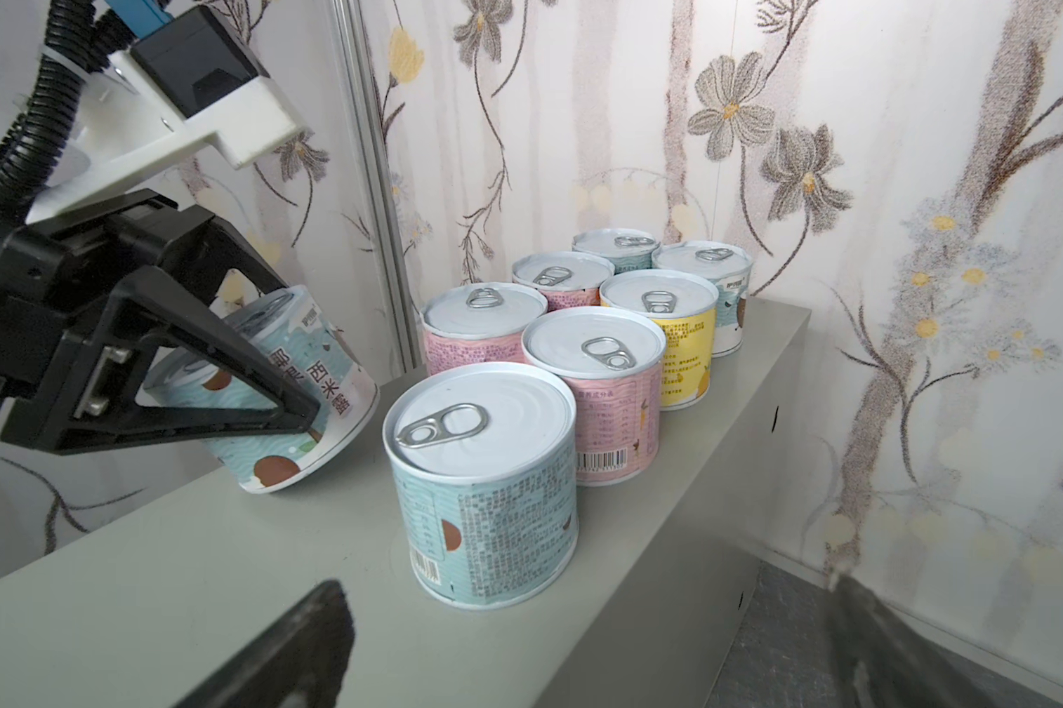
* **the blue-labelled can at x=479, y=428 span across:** 7 centimeters
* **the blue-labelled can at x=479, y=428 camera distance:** 18 centimeters
